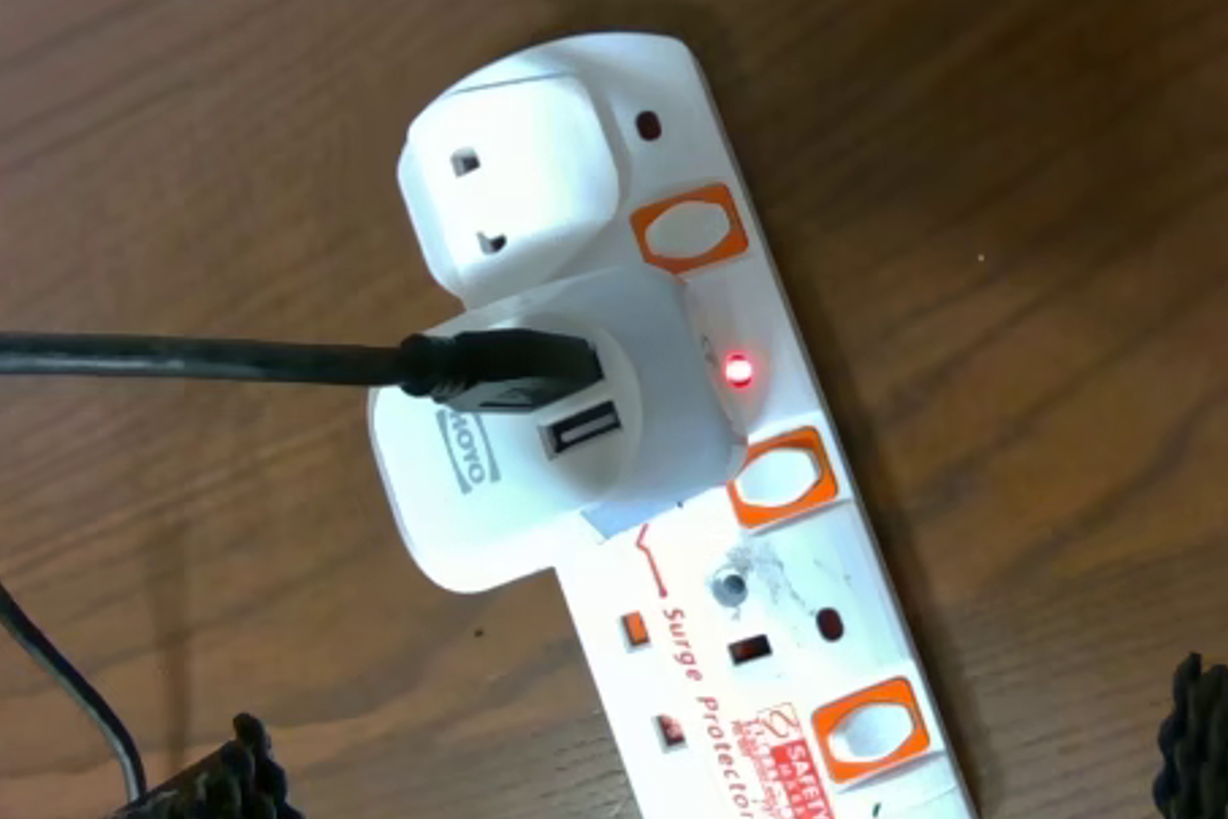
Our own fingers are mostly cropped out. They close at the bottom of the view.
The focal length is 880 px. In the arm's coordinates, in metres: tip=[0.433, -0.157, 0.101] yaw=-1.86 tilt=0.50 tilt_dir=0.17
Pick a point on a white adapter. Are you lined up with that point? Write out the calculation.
White adapter: pixel (570, 180)
Where the gripper would land: (797, 643)
Offset right in the image ≈ -0.045 m
Offset up in the image ≈ 0.094 m
Image right, in the arm's axes = (cos(yaw), sin(yaw)) = (cos(-1.86), sin(-1.86)) = (-0.285, -0.958)
Image up, in the arm's axes = (-sin(yaw), cos(yaw)) = (0.958, -0.285)
Move = offset right · image right + offset up · image up = -0.045 · (-0.285, -0.958) + 0.094 · (0.958, -0.285) = (0.103, 0.016) m
Target = tip + move = (0.433, -0.157) + (0.103, 0.016) = (0.536, -0.141) m
Distance to move = √(0.103² + 0.016²) = 0.104 m
Lined up (within 0.02 m)? 0.104 ≥ 0.02, so no
